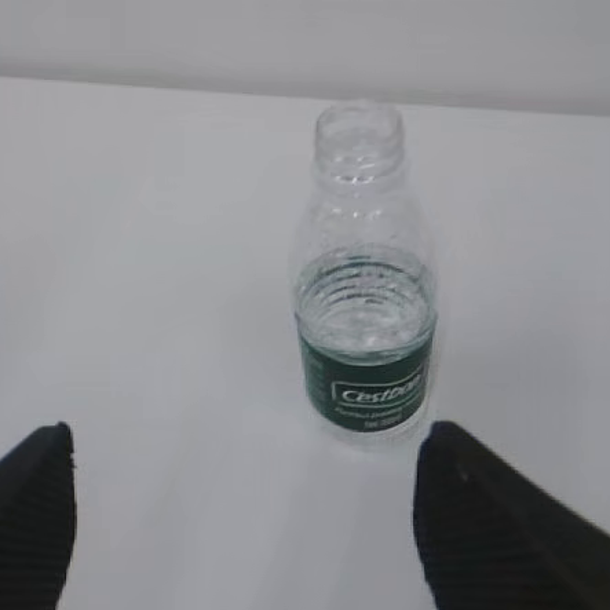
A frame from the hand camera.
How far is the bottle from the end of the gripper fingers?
15.2 cm.
